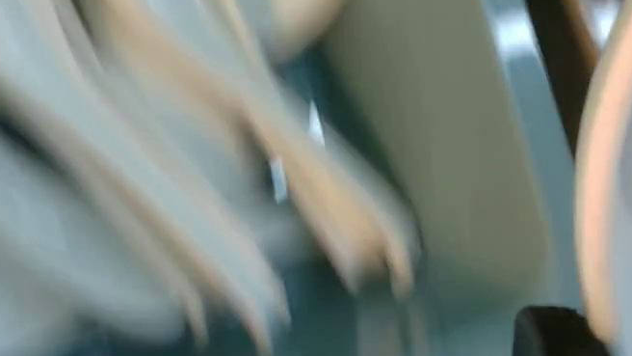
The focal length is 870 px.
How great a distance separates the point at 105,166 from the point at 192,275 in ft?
0.127

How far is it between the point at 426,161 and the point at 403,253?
0.031 m

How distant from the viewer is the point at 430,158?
26.9cm

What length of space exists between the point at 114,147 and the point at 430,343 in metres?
0.099

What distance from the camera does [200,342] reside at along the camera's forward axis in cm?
25.0

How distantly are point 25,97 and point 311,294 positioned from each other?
0.102 meters

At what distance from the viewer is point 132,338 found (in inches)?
9.82

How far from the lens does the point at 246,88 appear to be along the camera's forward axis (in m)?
0.259

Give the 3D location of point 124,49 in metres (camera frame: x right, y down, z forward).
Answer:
(-0.054, -0.036, 0.244)

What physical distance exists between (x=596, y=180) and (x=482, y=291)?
0.485ft

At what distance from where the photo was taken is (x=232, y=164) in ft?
0.843

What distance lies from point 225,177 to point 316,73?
2.47 inches

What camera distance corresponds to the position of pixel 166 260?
0.246 m

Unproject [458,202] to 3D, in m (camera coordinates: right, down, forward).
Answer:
(0.042, 0.007, 0.259)

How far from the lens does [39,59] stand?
0.760 feet

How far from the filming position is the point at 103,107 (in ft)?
0.772

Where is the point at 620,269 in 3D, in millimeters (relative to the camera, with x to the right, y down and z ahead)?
(35, 11, 102)

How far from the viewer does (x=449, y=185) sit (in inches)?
10.31
